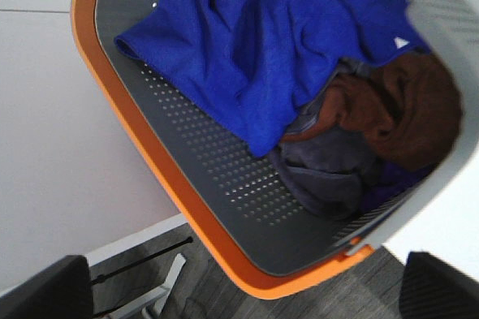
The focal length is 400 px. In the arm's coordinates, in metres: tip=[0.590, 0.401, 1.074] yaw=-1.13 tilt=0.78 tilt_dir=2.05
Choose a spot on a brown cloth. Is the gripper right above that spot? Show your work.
Brown cloth: at (394, 106)
Going straight down, the gripper lands at: (432, 166)
Gap right in the picture ≈ -0.094 m
Gap up in the picture ≈ -0.005 m (measured parallel to the ground, though from here the point appears above the landing spot)
Picture right, in the arm's axes = (cos(yaw), sin(yaw)) = (cos(-1.13), sin(-1.13)) = (0.427, -0.904)
Picture up, in the arm's axes = (-sin(yaw), cos(yaw)) = (0.904, 0.427)
Move = gap right × picture right + gap up × picture up = -0.094 × (0.427, -0.904) + (-0.005) × (0.904, 0.427) = (-0.045, 0.083) m
Goal = tip + move = (0.590, 0.401) + (-0.045, 0.083) = (0.545, 0.484) m
Length of the move = √((-0.045)² + 0.083²) = 0.094 m
Lined up (within 0.02 m)? 0.094 ≥ 0.02, so no
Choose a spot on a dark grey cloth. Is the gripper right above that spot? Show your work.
Dark grey cloth: at (329, 170)
Going straight down, the gripper lands at: (432, 166)
Gap right in the picture ≈ -0.137 m
Gap up in the picture ≈ -0.075 m
Picture right, in the arm's axes = (cos(yaw), sin(yaw)) = (cos(-1.13), sin(-1.13)) = (0.427, -0.904)
Picture up, in the arm's axes = (-sin(yaw), cos(yaw)) = (0.904, 0.427)
Move = gap right × picture right + gap up × picture up = -0.137 × (0.427, -0.904) + (-0.075) × (0.904, 0.427) = (-0.126, 0.092) m
Goal = tip + move = (0.590, 0.401) + (-0.126, 0.092) = (0.464, 0.493) m
Length of the move = √((-0.126)² + 0.092²) = 0.156 m
Lined up (within 0.02 m)? 0.156 ≥ 0.02, so no
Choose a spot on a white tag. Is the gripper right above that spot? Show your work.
White tag: at (401, 42)
Going straight down, the gripper lands at: (432, 166)
Gap right in the picture ≈ -0.100 m
Gap up in the picture ≈ 0.052 m
Picture right, in the arm's axes = (cos(yaw), sin(yaw)) = (cos(-1.13), sin(-1.13)) = (0.427, -0.904)
Picture up, in the arm's axes = (-sin(yaw), cos(yaw)) = (0.904, 0.427)
Move = gap right × picture right + gap up × picture up = -0.100 × (0.427, -0.904) + 0.052 × (0.904, 0.427) = (0.004, 0.113) m
Goal = tip + move = (0.590, 0.401) + (0.004, 0.113) = (0.594, 0.514) m
Length of the move = √(0.004² + 0.113²) = 0.113 m
Lined up (within 0.02 m)? 0.113 ≥ 0.02, so no
